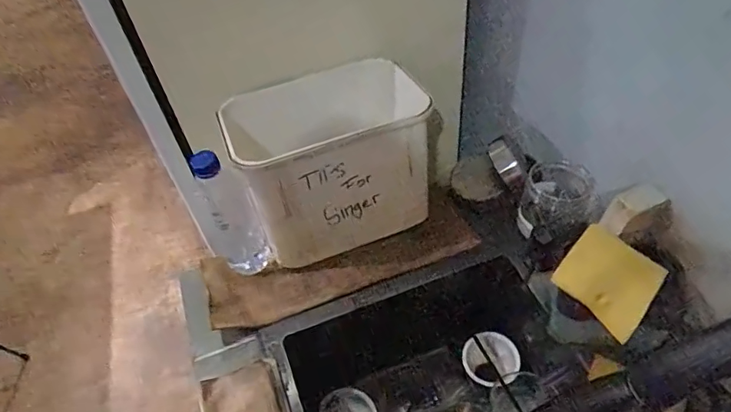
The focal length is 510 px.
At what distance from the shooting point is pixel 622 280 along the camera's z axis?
1.841 feet

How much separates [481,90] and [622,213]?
0.413 meters

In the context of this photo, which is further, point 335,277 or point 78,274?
point 78,274

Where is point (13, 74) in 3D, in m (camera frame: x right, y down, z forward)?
(-1.362, -0.509, 1.969)

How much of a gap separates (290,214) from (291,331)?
163 millimetres

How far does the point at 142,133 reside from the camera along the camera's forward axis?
6.507 feet

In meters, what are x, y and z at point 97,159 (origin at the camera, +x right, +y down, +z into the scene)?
(-1.036, -0.180, 1.971)

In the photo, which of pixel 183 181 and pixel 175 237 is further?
pixel 175 237

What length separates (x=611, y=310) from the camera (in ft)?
1.819

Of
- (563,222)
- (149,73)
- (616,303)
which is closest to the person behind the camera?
(616,303)

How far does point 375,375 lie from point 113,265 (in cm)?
140.0

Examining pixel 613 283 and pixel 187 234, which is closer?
pixel 613 283

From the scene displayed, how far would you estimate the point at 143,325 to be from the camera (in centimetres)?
168.1

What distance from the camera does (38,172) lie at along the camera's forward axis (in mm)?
2055

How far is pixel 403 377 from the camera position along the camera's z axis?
2.470 ft

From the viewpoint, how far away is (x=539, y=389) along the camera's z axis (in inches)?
28.68

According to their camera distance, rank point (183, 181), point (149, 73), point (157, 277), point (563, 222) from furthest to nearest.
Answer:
point (157, 277), point (183, 181), point (563, 222), point (149, 73)

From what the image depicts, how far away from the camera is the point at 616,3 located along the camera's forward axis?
2.355ft

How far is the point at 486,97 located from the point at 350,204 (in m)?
0.394

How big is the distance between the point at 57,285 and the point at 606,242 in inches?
72.37

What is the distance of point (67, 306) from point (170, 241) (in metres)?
0.406

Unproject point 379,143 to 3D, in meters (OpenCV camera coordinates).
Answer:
(0.018, -0.081, 0.655)

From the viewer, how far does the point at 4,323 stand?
172.5cm
